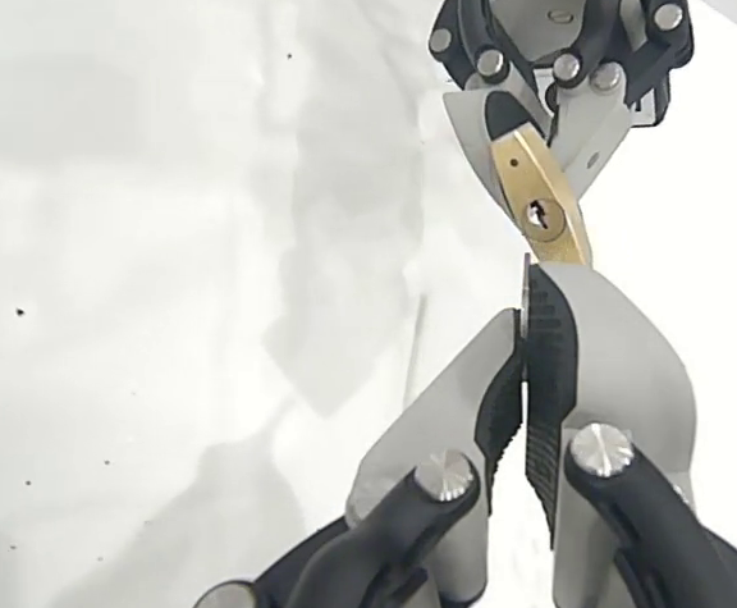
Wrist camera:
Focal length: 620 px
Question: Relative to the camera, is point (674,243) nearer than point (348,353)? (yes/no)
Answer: no

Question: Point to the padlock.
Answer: (540,205)

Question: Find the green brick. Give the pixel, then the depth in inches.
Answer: No green brick in view, so I can't say.

